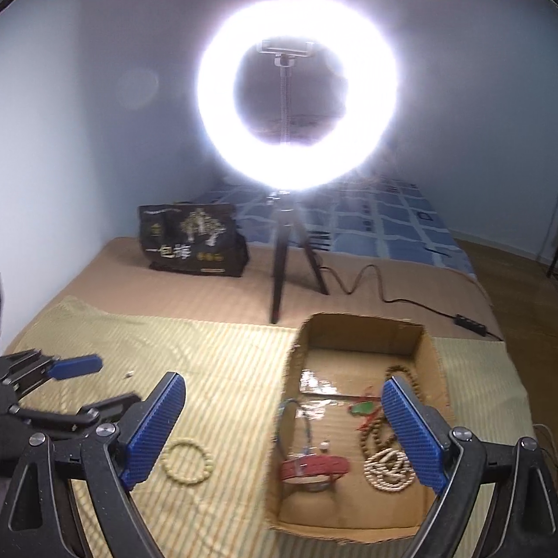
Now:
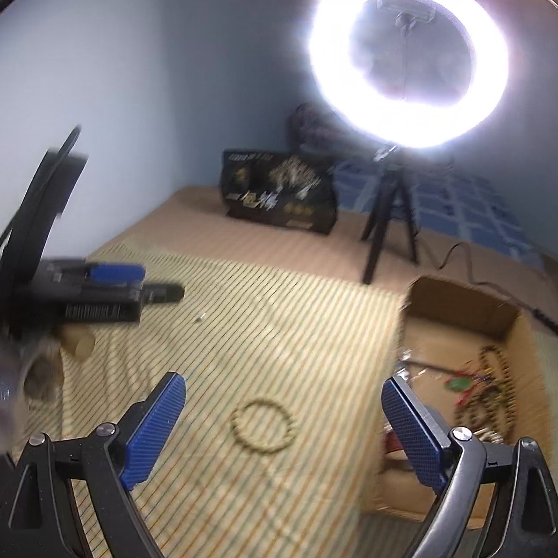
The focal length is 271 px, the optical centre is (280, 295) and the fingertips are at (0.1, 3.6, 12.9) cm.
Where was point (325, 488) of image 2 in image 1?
[242, 511]
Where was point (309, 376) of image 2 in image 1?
[220, 418]
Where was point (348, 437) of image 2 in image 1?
[257, 468]
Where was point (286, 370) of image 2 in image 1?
[201, 415]
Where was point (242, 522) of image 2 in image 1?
[182, 542]
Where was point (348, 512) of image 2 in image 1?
[264, 530]
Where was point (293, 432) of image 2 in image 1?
[210, 467]
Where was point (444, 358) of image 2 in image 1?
[346, 386]
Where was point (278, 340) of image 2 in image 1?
[193, 387]
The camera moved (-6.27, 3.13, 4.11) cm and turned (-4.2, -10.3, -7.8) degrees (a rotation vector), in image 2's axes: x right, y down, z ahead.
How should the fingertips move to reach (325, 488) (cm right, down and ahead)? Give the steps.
Match in image 1: (242, 511)
Lens distortion: too large to triangulate
Depth by eye ~ 17.8 cm
Right of the camera ~ 3.7 cm
Down from the camera ~ 15.8 cm
From the fingertips = (right, down, depth) - fingertips = (3.7, 15.8, 17.8) - (0.1, 3.6, 12.9) = (3.6, 12.2, 4.9) cm
Would the fingertips close on that exact spot? no
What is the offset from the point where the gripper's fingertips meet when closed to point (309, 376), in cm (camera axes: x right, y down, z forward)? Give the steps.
Match in image 1: (220, 418)
Lens distortion: too large to triangulate
Depth by eye ~ 26.2 cm
Right of the camera ~ 2.9 cm
Down from the camera ~ 8.1 cm
From the fingertips = (right, down, depth) - fingertips = (2.9, 8.1, 26.2) - (0.1, 3.6, 12.9) = (2.8, 4.5, 13.3) cm
Would the fingertips close on that exact spot? no
